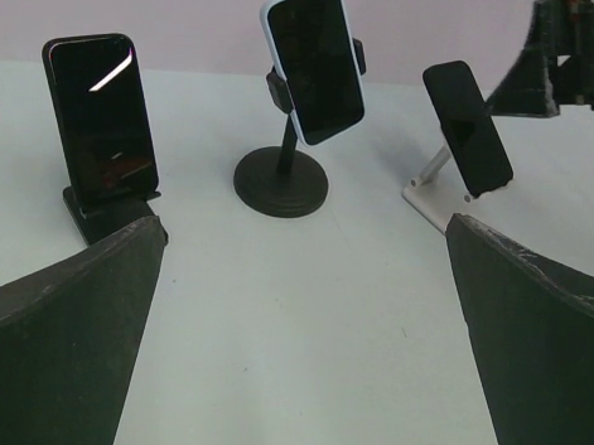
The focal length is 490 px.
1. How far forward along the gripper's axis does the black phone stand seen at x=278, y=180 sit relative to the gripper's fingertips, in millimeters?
264 mm.
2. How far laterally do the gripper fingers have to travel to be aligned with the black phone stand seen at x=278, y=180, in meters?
Left by 0.03 m.
